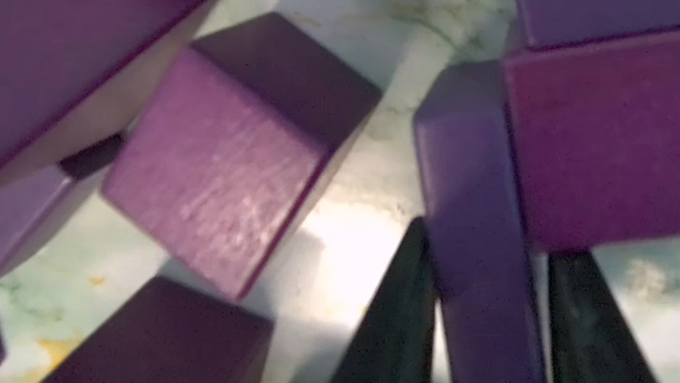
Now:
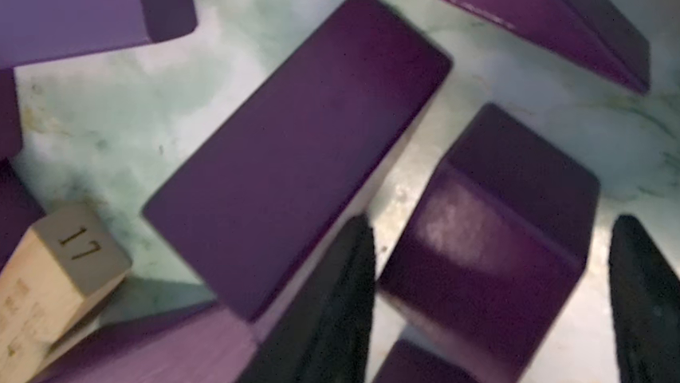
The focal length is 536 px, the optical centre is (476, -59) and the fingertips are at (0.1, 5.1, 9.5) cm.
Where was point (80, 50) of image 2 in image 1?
out of view
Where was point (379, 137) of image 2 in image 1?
[131, 36]
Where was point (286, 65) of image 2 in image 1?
out of view
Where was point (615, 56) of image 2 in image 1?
out of view
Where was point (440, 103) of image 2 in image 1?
[218, 11]
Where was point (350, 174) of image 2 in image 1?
[88, 71]
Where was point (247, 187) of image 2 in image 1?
out of view
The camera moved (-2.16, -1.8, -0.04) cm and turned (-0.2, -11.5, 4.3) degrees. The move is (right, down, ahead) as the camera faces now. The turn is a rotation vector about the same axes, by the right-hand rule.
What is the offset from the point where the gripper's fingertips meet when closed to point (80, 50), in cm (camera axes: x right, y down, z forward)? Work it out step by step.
In image 1: out of view, so can't triangulate
Estimated depth ~ 13.5 cm
Right of the camera ~ -10.1 cm
Down from the camera ~ 2.6 cm
Offset = (right, down, depth) - fingertips = (-10.1, 2.6, 13.5) - (0.1, 5.1, 9.5) = (-10.2, -2.5, 4.0) cm
Between the fingers? no
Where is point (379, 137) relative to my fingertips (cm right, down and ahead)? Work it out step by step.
In image 1: (131, 36)
Lens distortion: small
Corrected for the turn = (131, 36) rotated by (0.2, 11.5, -4.3) degrees = (274, 44)
Shift in x = 274 - 379 = -105 px
Pixels from centre = 274 - 476 = -202 px
Depth = (focal length * move right - pixels from centre * move ahead) / shift = (536 * (-2.16) - (-202) * (-0.04)) / (-105) = (-1157.76 - 8.08) / (-105) = -1165.84 / (-105) = 11.1 cm
Right of the camera ~ -2.0 cm
Down from the camera ~ 3.8 cm
Offset = (right, down, depth) - fingertips = (-2.0, 3.8, 11.1) - (0.1, 5.1, 9.5) = (-2.1, -1.3, 1.6) cm
Between the fingers? no
